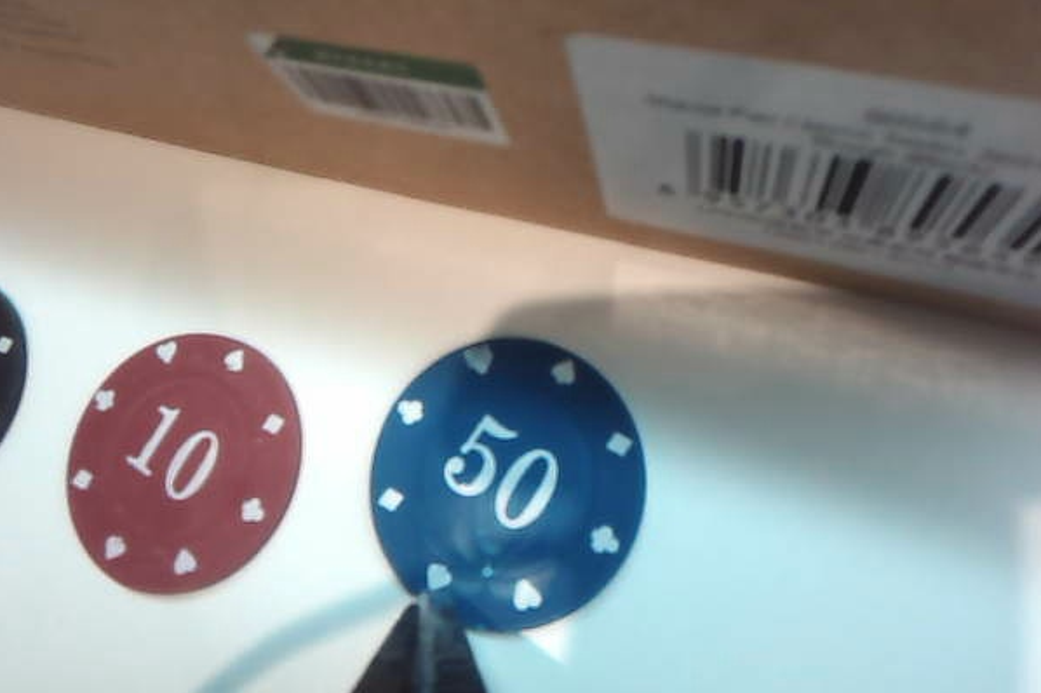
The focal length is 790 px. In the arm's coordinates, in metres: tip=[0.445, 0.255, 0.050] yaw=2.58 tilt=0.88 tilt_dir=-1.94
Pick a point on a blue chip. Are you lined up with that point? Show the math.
Blue chip: pixel (509, 483)
Spot straight below the gripper: (455, 603)
Offset right in the picture ≈ 0.007 m
Offset up in the picture ≈ 0.016 m
Picture right, in the arm's axes = (cos(yaw), sin(yaw)) = (cos(2.58), sin(2.58)) = (-0.846, 0.533)
Picture up, in the arm's axes = (-sin(yaw), cos(yaw)) = (-0.533, -0.846)
Move = offset right × picture right + offset up × picture up = 0.007 × (-0.846, 0.533) + 0.016 × (-0.533, -0.846) = (-0.014, -0.010) m
New position = tip + move = (0.445, 0.255) + (-0.014, -0.010) = (0.431, 0.245) m
Length of the move = √((-0.014)² + (-0.010)²) = 0.017 m
Lined up (within 0.02 m)? 0.017 < 0.02, so yes
